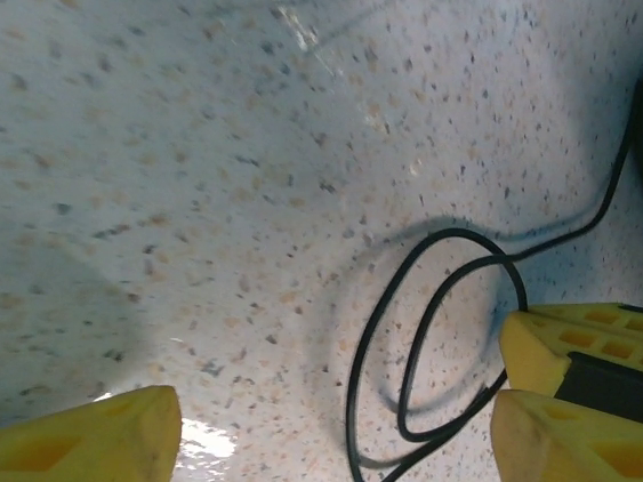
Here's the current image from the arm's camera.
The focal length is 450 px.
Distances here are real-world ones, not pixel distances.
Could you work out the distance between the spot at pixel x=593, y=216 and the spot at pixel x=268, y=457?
approximately 179 mm
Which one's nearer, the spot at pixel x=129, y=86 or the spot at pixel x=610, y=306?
the spot at pixel x=129, y=86
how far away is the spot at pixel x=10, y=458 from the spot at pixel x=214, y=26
approximately 89 mm
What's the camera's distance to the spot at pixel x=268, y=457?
approximately 129 mm
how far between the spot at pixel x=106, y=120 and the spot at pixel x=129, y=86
approximately 8 mm
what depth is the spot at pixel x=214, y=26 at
approximately 98 mm
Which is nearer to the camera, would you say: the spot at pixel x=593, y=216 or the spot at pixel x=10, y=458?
the spot at pixel x=10, y=458
